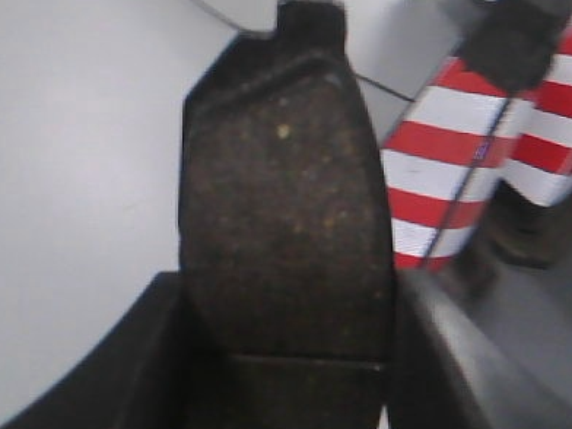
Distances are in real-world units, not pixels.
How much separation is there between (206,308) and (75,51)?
1609 millimetres

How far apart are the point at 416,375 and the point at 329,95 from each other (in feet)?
0.160

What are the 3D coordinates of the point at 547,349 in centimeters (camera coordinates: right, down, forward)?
(50.5, 25.8, 142.2)

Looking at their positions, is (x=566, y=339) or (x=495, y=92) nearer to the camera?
(x=495, y=92)

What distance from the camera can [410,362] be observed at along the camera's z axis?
11.6 cm

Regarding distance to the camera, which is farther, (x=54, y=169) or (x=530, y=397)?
(x=54, y=169)

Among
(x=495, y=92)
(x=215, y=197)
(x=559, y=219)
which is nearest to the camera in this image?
(x=215, y=197)

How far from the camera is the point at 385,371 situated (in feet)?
0.434

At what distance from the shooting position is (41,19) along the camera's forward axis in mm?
1660

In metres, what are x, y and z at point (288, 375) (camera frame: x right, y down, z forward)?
(0.000, 0.029, 0.133)

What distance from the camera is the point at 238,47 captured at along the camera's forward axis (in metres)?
0.140

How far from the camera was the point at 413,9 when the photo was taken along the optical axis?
205.5 centimetres

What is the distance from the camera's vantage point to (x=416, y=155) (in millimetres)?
1178

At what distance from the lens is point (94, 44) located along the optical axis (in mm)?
1647

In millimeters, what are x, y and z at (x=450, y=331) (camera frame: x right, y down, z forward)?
(24, 17, 110)

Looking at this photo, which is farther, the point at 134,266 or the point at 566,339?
the point at 566,339

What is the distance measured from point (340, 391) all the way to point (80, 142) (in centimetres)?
140.5

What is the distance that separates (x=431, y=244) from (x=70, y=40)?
3.163 feet

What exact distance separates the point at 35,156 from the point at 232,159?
1.378m

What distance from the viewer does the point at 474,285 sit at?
139.4 centimetres

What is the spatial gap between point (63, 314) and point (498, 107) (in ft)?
2.555

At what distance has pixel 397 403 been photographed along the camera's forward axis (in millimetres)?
125

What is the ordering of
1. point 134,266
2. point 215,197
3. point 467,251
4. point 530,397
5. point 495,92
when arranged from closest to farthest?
point 530,397 → point 215,197 → point 495,92 → point 134,266 → point 467,251
